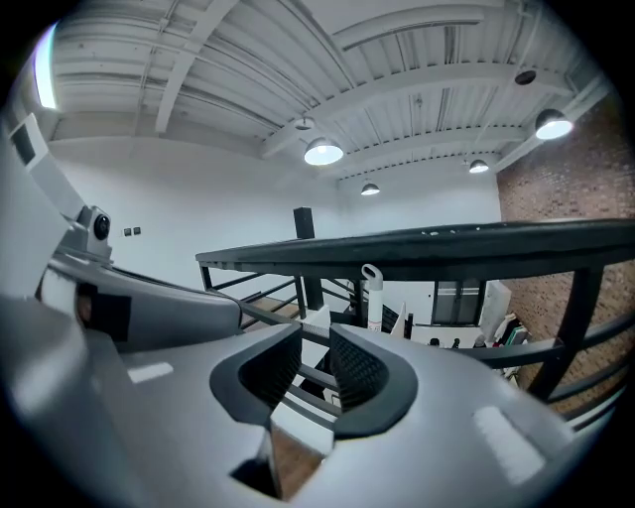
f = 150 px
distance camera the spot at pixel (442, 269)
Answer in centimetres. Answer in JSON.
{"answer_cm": 17}
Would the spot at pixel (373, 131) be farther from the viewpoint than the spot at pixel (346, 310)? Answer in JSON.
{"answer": false}
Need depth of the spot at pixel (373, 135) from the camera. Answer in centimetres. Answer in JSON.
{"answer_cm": 269}
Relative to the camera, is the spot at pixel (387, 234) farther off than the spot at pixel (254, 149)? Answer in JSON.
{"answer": false}
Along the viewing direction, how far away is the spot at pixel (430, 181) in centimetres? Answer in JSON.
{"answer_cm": 384}
